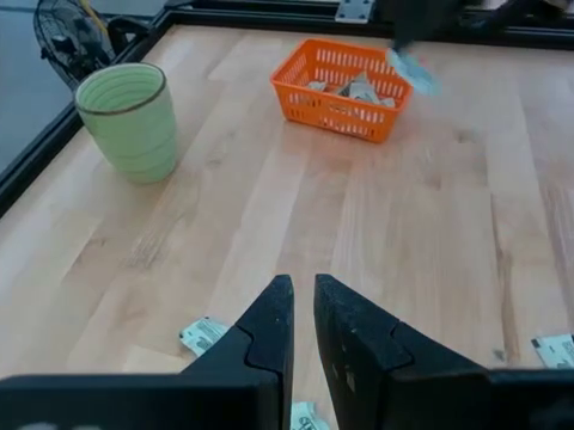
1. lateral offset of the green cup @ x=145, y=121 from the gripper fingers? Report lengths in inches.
Left: 4.7 inches
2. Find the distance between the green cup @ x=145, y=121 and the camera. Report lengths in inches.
14.0 inches
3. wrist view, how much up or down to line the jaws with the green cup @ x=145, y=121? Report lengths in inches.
Up: 0.8 inches
